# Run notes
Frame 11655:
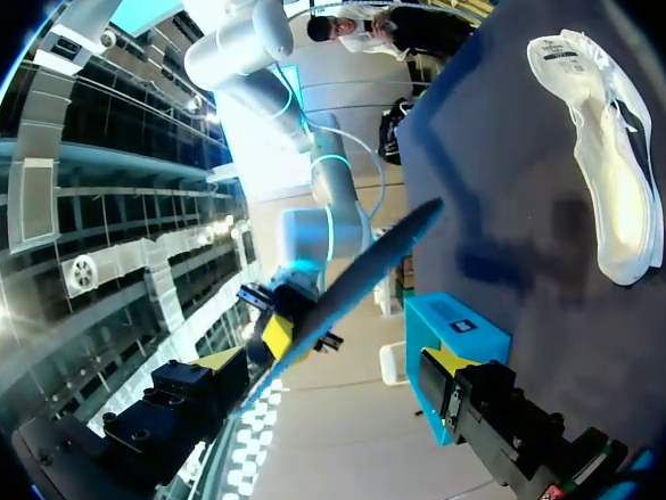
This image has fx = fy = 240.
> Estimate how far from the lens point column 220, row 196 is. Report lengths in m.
roughly 6.43 meters
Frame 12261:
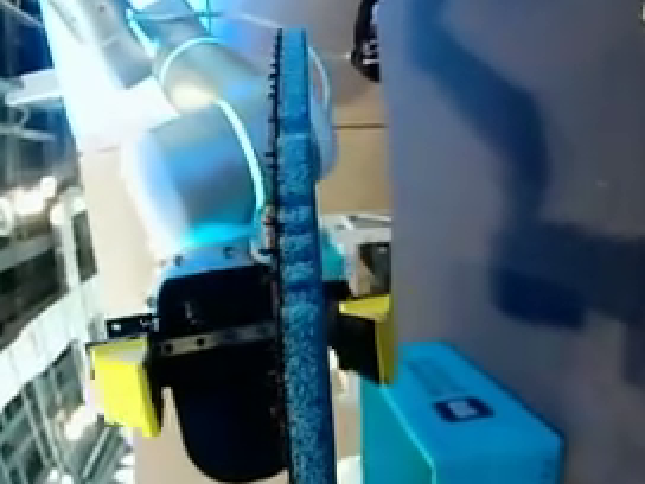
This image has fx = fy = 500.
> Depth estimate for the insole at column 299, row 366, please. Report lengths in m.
roughly 0.08 meters
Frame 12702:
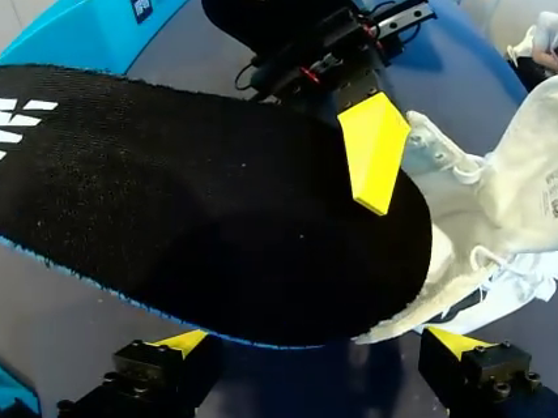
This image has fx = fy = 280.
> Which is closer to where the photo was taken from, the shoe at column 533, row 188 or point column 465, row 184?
the shoe at column 533, row 188
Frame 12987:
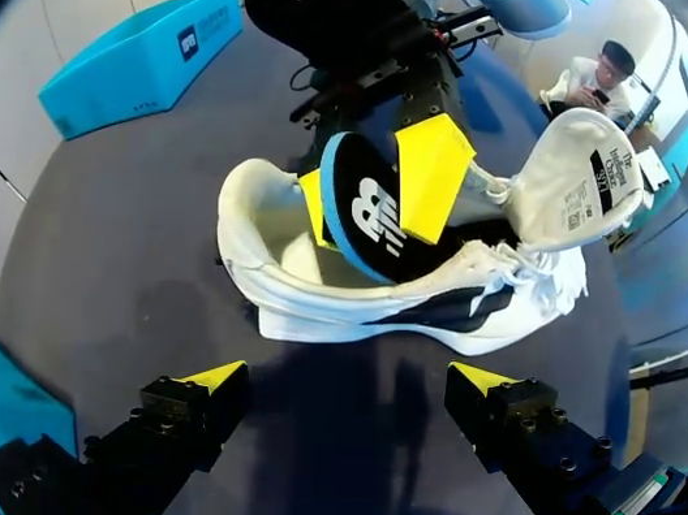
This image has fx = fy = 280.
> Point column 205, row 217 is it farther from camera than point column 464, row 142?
yes
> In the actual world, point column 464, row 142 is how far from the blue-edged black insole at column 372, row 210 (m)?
roughly 0.04 meters
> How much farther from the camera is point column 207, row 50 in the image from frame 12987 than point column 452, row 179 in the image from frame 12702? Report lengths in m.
0.23 meters
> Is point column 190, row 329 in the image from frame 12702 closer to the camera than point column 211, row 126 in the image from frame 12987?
yes
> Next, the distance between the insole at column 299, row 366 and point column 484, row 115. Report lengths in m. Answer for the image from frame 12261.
roughly 0.56 meters
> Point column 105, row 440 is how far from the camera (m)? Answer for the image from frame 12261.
roughly 6.46 meters
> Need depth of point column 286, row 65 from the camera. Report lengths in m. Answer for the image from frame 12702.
roughly 0.15 meters
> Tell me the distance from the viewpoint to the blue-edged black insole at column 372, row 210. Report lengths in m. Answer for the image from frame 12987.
roughly 0.10 meters
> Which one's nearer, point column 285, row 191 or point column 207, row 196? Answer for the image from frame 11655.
point column 285, row 191
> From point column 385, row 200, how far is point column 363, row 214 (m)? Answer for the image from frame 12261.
roughly 0.17 meters
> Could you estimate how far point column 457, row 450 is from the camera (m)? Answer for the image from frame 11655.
roughly 1.19 meters
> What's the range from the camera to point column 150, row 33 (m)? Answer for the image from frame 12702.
roughly 0.36 meters
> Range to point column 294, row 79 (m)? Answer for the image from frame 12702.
roughly 0.14 meters
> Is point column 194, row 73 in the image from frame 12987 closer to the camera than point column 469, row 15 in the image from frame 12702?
yes
